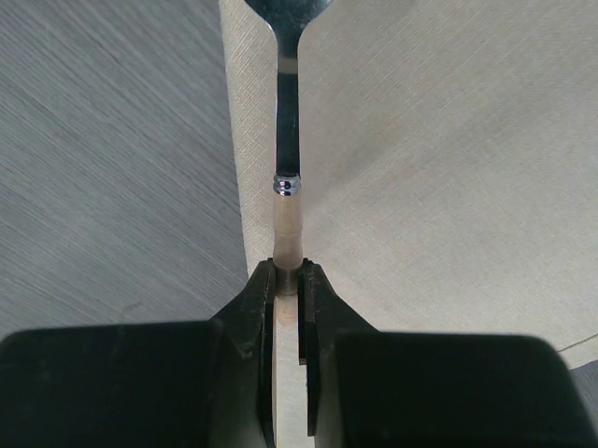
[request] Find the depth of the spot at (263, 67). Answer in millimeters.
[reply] 139 millimeters.
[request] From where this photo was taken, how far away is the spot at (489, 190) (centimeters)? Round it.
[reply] 17 centimeters.
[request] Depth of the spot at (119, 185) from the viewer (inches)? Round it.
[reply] 7 inches.
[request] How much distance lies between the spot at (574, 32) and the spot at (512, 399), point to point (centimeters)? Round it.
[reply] 16 centimeters.
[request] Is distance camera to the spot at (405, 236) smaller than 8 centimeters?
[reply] No.
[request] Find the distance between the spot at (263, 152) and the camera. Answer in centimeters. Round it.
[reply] 16 centimeters.
